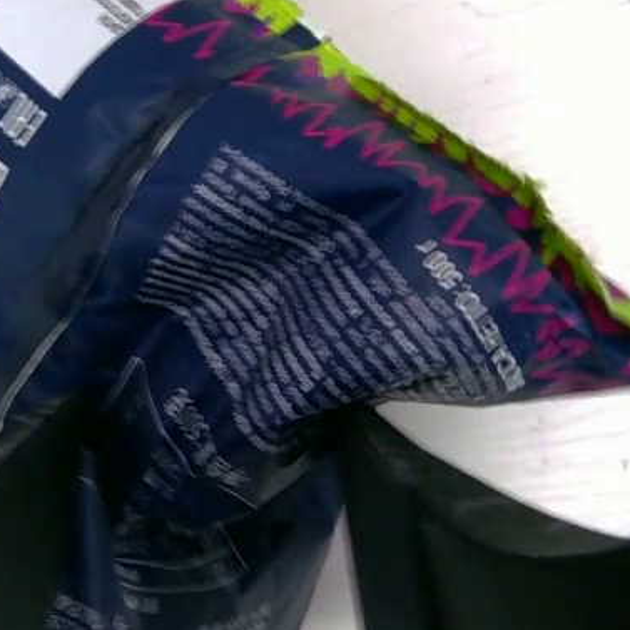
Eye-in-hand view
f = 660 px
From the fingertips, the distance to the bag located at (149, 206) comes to 53 mm.
